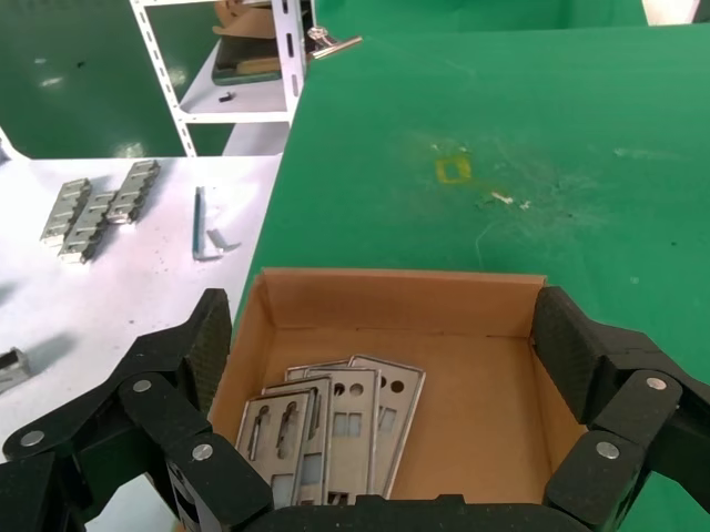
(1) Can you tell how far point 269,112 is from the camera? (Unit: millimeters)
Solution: 1386 millimeters
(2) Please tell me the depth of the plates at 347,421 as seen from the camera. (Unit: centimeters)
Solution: 26.7 centimeters
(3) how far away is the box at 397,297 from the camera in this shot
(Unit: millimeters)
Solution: 300 millimeters
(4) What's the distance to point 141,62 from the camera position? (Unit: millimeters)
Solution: 2360 millimeters
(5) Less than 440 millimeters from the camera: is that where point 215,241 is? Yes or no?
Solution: no
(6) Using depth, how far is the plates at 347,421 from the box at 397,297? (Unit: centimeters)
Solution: 8.1 centimeters
